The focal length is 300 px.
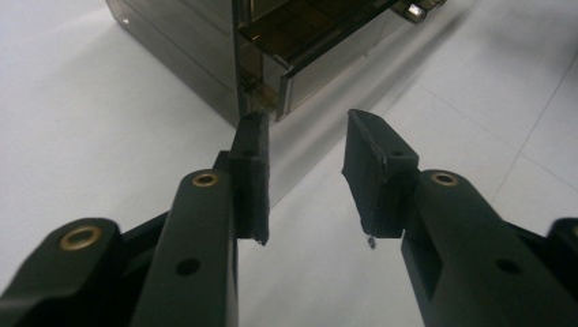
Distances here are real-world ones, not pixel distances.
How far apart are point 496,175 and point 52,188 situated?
25.4cm

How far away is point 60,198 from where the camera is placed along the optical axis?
0.493 ft

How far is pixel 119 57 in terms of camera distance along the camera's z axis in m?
0.197

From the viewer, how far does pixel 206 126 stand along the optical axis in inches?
7.04

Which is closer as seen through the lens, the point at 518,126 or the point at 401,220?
the point at 401,220

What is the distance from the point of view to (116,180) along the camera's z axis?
0.157 meters

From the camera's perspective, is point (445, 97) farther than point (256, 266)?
Yes

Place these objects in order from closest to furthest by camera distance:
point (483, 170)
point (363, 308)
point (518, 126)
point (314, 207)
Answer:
1. point (363, 308)
2. point (314, 207)
3. point (483, 170)
4. point (518, 126)

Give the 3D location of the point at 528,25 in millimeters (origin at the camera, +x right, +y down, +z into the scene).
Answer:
(211, -122, 259)

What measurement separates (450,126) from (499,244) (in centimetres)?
16.2

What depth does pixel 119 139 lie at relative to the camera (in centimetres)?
16.9

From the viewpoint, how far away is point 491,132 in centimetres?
19.9

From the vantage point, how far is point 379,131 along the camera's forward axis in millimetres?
95

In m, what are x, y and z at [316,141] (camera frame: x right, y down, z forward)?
(0.017, -0.014, 0.181)

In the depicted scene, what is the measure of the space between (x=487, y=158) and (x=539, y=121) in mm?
60

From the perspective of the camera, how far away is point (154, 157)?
0.166 meters

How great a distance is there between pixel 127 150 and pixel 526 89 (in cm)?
28.1

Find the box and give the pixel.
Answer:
(286, 41)
